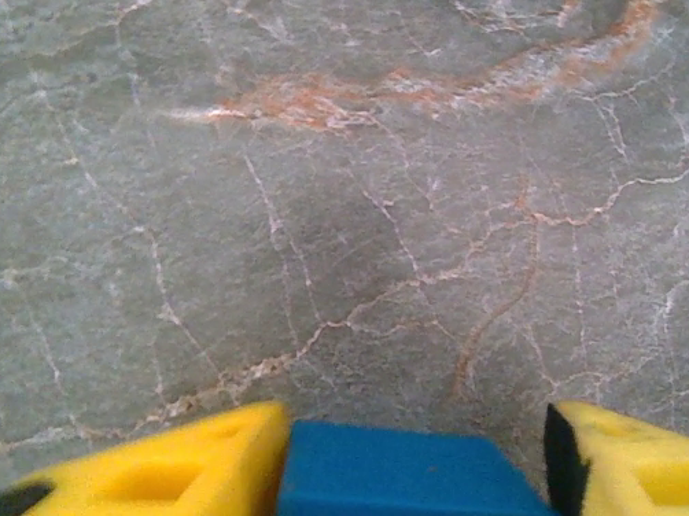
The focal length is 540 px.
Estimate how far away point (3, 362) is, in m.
0.093
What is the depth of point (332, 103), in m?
0.104
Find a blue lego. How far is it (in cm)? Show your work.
Pixel: (365, 494)
Opposite edges: (280, 490), (531, 490)
Size in pixels = 531 − 280 = 251 px
Actual size ≈ 3.8 cm
Distance from the camera = focal length × actual size ÷ size in pixels = 540 × 3.8 ÷ 251 = 8.2 cm
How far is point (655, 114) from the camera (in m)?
0.114
